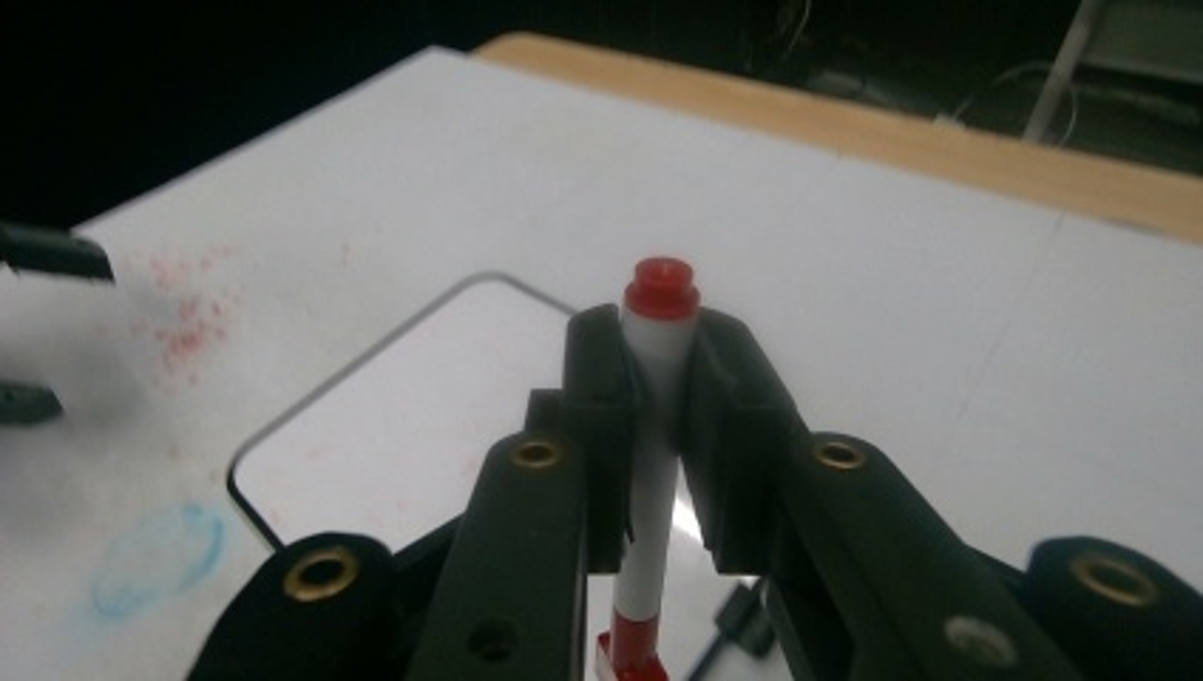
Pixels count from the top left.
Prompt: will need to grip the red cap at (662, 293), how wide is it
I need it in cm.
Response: ~1.0 cm

